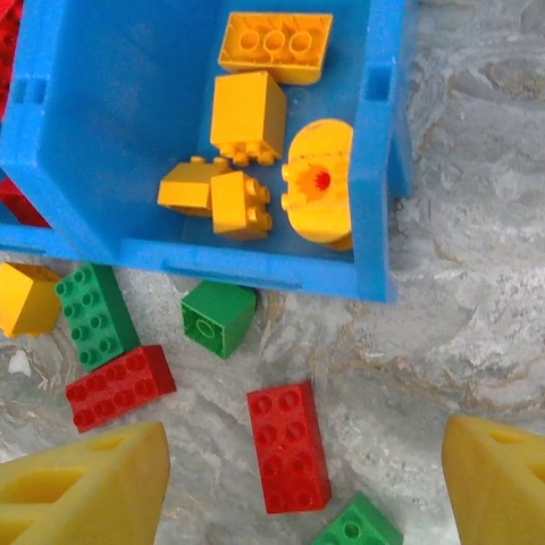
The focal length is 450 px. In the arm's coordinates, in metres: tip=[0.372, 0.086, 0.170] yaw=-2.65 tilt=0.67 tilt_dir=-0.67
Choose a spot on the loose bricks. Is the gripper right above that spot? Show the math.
Loose bricks: pixel (288, 444)
Going straight down, the gripper lands at: (392, 382)
Offset right in the picture: about -0.053 m
Offset up in the picture: about -0.031 m
Picture right, in the arm's axes = (cos(yaw), sin(yaw)) = (cos(-2.65), sin(-2.65)) = (-0.882, -0.472)
Picture up, in the arm's axes = (-sin(yaw), cos(yaw)) = (0.472, -0.882)
Move = offset right * picture right + offset up * picture up = -0.053 * (-0.882, -0.472) + (-0.031) * (0.472, -0.882) = (0.032, 0.052) m
Target = tip + move = (0.372, 0.086) + (0.032, 0.052) = (0.404, 0.138) m
Distance to move = sqrt(0.032^2 + 0.052^2) = 0.061 m
Lined up (within 0.02 m)? 0.061 >= 0.02, so no
